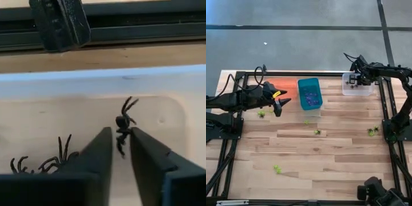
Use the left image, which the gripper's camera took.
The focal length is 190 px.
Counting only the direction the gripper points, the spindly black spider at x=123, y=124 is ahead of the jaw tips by 0.006 metres.
